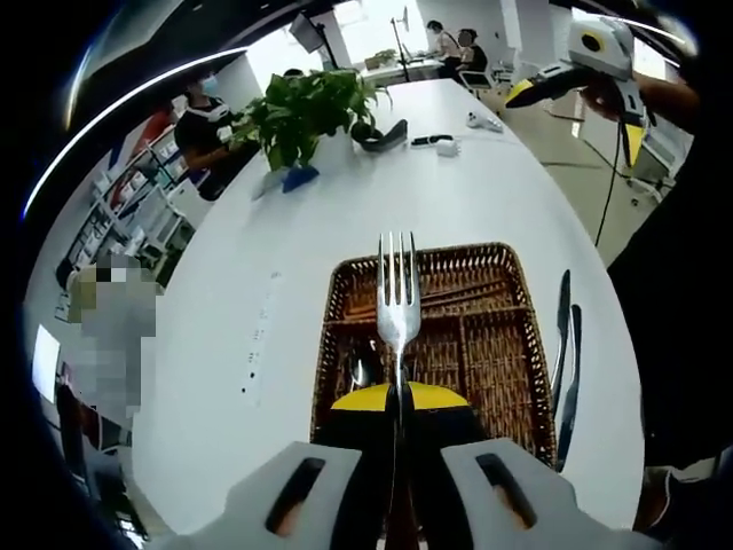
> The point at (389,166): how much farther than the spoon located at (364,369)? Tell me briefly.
293mm, approximately.
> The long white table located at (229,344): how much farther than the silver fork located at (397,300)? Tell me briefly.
237mm, approximately.
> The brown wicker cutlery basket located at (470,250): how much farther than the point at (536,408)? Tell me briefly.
101mm, approximately.
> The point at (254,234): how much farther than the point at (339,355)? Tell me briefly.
252mm, approximately.
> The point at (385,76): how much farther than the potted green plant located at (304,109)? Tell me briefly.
1773mm, approximately.
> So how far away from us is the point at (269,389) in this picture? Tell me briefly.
The camera is 311mm from the point at (269,389).
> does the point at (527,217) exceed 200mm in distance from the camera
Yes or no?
Yes
